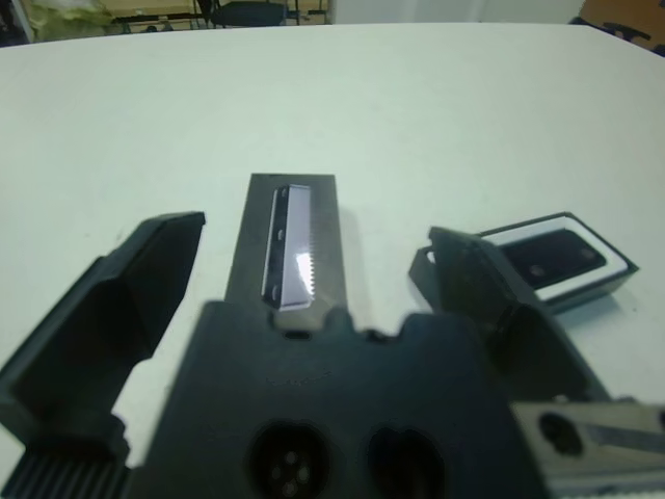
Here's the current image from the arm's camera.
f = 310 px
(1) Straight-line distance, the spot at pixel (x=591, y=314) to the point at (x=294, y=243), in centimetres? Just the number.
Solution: 16.0
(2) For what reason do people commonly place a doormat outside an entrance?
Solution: People commonly place a doormat there so that visitors can wipe dirt and moisture from their shoes before entering.
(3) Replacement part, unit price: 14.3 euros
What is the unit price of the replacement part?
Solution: 14.3 euros
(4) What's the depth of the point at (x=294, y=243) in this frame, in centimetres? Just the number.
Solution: 14.8
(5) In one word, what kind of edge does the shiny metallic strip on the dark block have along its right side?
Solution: Serrated
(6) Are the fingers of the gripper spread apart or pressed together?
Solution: The fingers of the gripper are spread apart.
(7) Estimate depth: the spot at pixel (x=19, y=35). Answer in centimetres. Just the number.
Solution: 269.9
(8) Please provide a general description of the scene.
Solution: A dark gripper is positioned over a plain white table. Two dark rectangular objects rest on the table, one bearing a shiny metallic strip and the other a pale border around a dark centre. Assorted items are partly visible in the background beyond the table.
